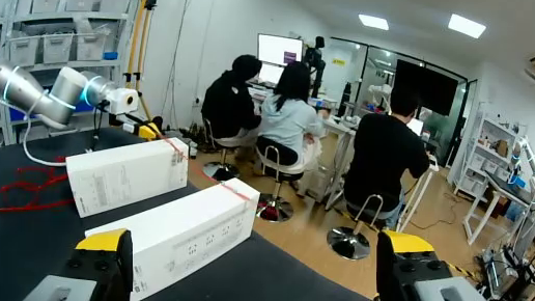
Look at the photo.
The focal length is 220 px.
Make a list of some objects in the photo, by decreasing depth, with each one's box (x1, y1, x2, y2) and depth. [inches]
computer monitor: [258, 62, 284, 85]; 102.8 in
computer monitor: [258, 34, 303, 65]; 95.9 in
black stool: [203, 118, 241, 182]; 86.0 in
white desk: [323, 118, 356, 211]; 65.5 in
computer monitor: [407, 118, 424, 137]; 62.7 in
black stool: [327, 194, 384, 261]; 56.2 in
black stool: [256, 137, 304, 222]; 54.5 in
black television: [394, 60, 458, 116]; 53.4 in
white cardboard box: [66, 138, 188, 218]; 13.4 in

